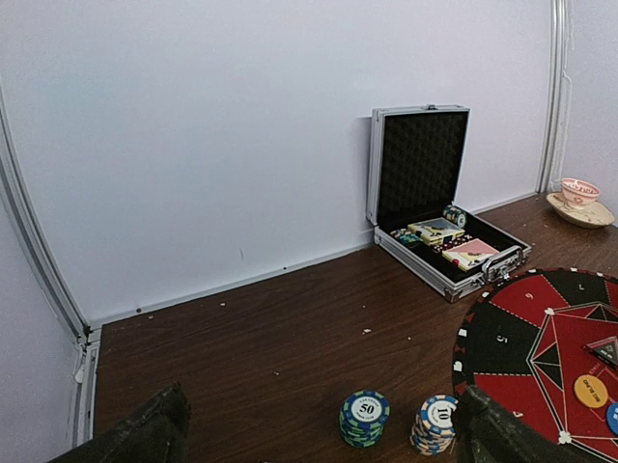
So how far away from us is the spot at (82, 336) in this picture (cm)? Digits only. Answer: 42.0
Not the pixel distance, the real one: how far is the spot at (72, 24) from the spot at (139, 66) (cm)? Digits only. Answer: 11.9
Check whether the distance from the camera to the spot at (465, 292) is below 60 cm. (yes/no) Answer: Yes
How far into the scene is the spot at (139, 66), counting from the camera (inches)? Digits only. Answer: 13.4
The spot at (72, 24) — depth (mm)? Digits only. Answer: 272
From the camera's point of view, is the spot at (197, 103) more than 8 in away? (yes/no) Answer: Yes
